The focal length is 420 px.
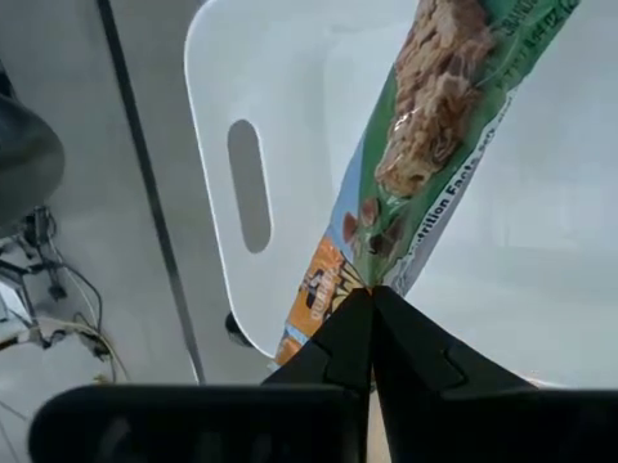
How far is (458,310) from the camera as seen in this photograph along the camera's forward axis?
0.205 m

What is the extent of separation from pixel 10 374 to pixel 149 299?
2.066 m

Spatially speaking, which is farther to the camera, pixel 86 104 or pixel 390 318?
pixel 86 104

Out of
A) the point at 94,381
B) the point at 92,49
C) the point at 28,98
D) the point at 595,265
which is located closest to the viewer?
the point at 595,265

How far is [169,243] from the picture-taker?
179.9 cm

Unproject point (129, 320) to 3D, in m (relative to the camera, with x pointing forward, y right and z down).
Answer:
(2.218, -0.931, 0.466)

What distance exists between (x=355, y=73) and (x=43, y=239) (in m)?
2.686

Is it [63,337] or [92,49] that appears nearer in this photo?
[92,49]

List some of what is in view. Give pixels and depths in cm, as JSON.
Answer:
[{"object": "green-and-orange Chewy bar", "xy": [428, 142], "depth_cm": 9.4}]

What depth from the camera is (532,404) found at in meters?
0.033

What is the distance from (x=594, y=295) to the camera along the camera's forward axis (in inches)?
6.48

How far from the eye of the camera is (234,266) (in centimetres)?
18.0

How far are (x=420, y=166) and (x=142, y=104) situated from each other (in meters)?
1.687

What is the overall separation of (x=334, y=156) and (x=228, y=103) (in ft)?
0.223

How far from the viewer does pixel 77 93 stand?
1777 mm

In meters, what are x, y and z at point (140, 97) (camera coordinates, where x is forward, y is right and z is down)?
(1.577, -0.617, -0.496)

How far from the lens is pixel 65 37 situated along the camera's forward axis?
1.698m

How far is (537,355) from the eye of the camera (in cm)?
18.7
